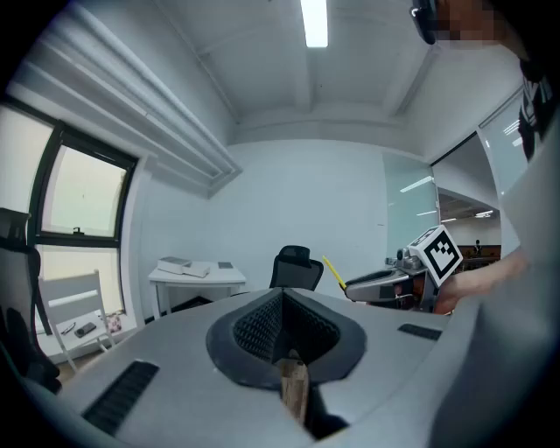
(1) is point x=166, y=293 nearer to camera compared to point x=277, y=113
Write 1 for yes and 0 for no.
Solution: 1
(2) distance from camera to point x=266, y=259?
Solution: 1.54 m
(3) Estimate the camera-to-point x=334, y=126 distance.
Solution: 1.67 m
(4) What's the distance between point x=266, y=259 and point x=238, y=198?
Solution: 0.89 m
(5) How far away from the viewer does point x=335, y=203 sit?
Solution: 1.46 m
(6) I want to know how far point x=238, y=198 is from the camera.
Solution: 1.72 m
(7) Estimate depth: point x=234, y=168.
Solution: 1.68 m
